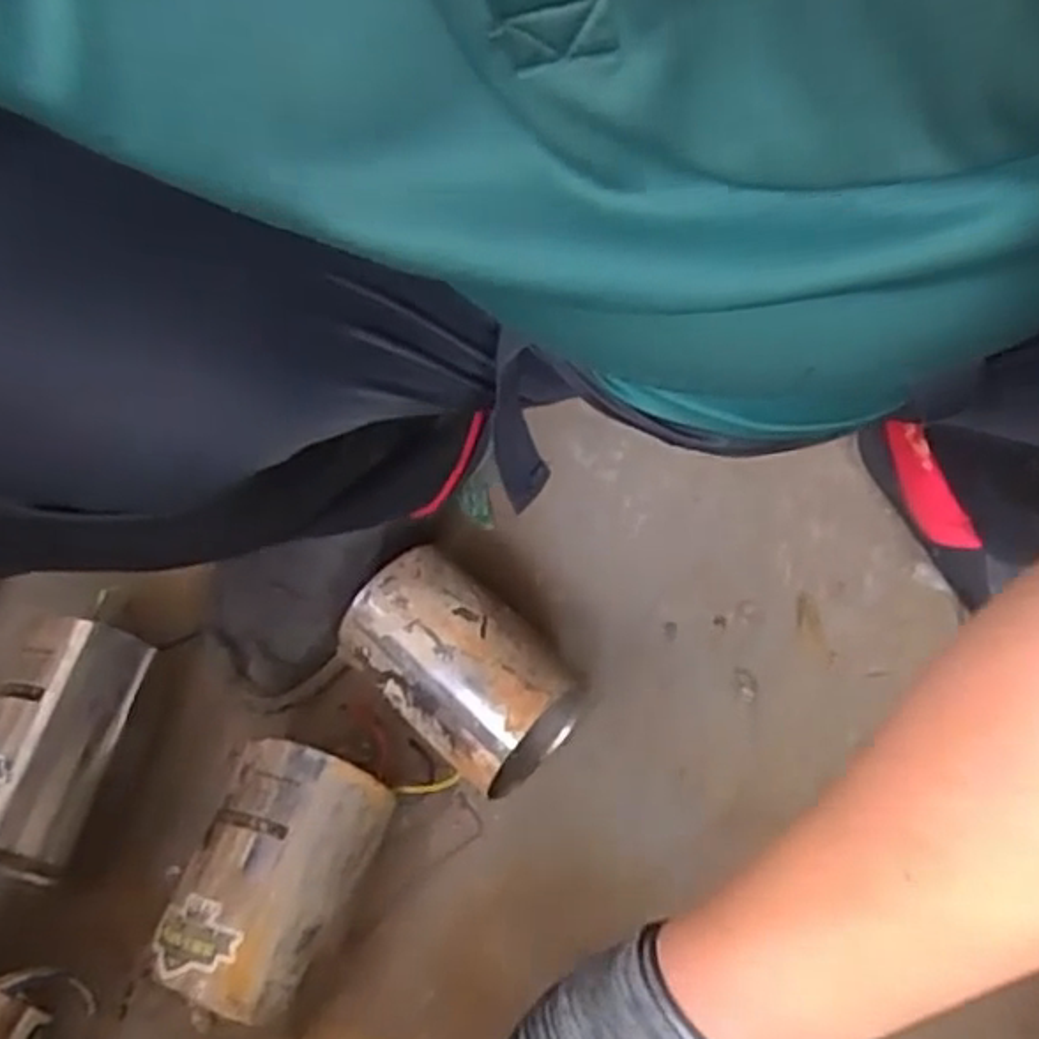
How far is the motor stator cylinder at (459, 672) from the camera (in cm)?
62.2
